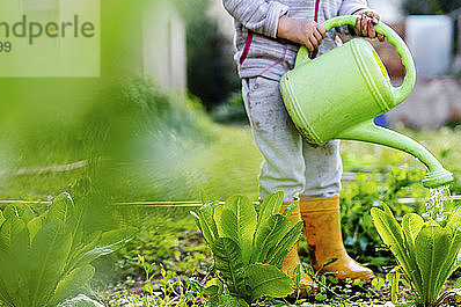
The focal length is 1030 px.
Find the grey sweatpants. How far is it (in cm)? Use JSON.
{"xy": [287, 147], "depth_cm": 246.9}
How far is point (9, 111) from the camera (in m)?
1.091
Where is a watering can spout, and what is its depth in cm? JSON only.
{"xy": [401, 145], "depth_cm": 234.4}
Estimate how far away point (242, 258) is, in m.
2.181
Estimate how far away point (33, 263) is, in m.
2.007
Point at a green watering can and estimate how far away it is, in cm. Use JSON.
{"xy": [353, 96], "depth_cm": 235.8}
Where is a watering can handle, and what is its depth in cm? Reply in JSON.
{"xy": [390, 38], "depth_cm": 236.2}
